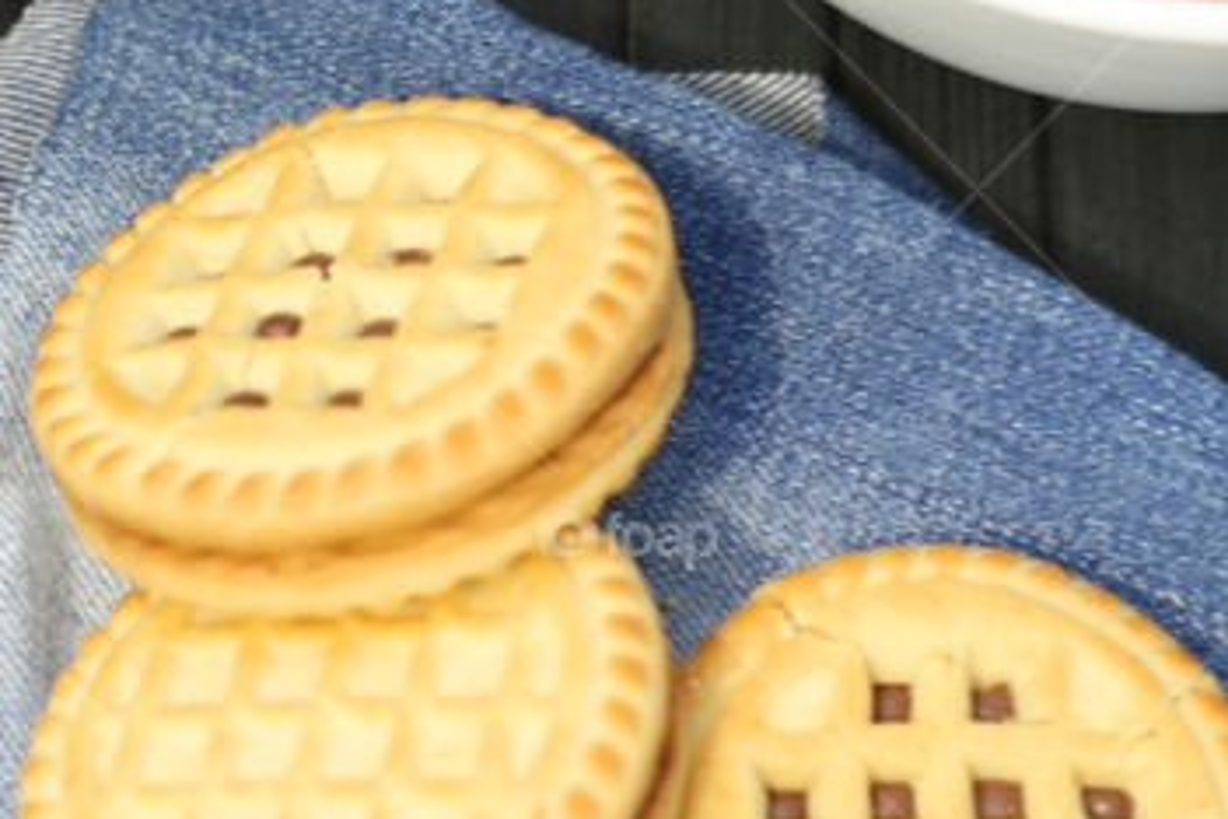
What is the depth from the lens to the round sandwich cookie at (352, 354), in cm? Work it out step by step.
Edges: (47, 468), (645, 171)
Real span parallel to the image plane ~ 6.1 cm
Apparent span = sqrt((645 - 47)**2 + (468 - 171)**2) = 668 px
Focal length ~ 5610 px
Distance from the camera = focal length * real span / apparent span = 5610 * 6.1 / 668 = 51.2 cm
